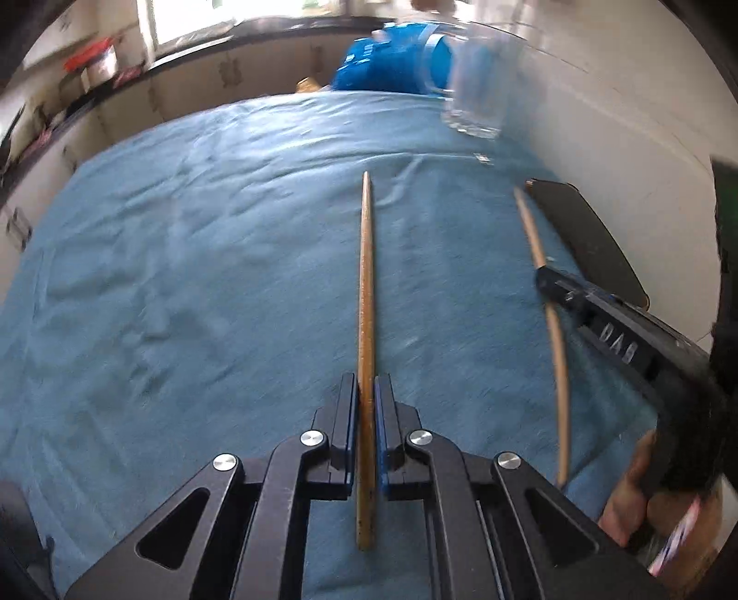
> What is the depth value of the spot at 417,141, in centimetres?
25.3 cm
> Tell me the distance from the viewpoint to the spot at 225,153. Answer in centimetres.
22.5 cm
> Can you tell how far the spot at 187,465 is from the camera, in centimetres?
10.0 cm
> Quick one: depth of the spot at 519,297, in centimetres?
16.3 cm
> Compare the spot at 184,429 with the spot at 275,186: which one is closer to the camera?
The spot at 184,429
